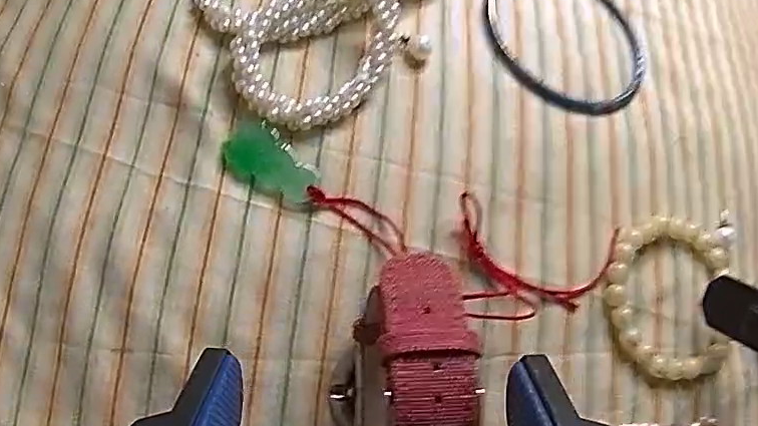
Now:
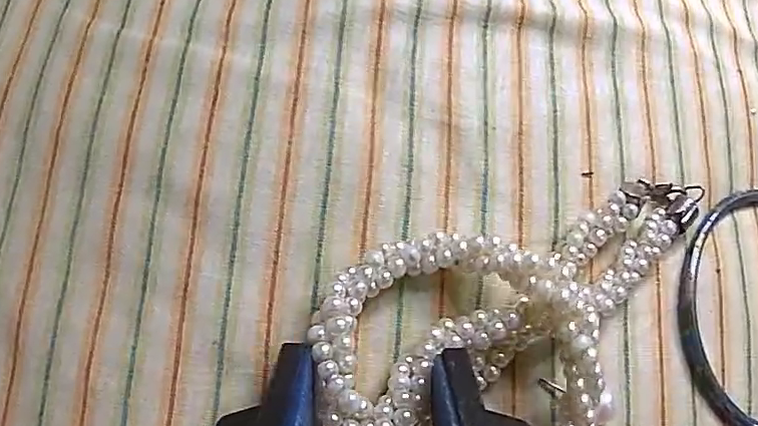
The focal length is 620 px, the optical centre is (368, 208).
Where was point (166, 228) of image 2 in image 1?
out of view
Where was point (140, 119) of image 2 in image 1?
out of view
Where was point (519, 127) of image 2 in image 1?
out of view
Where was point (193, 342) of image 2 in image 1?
out of view
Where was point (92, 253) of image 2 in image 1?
out of view
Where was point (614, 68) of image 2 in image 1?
out of view
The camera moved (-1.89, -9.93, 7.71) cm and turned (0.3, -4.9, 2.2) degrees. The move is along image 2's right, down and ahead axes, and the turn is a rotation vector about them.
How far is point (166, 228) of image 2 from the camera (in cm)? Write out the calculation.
Match in image 1: out of view, so can't triangulate
Estimated depth ≈ 13.0 cm
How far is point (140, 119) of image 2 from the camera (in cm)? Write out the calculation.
Match in image 1: out of view, so can't triangulate
Estimated depth ≈ 13.6 cm
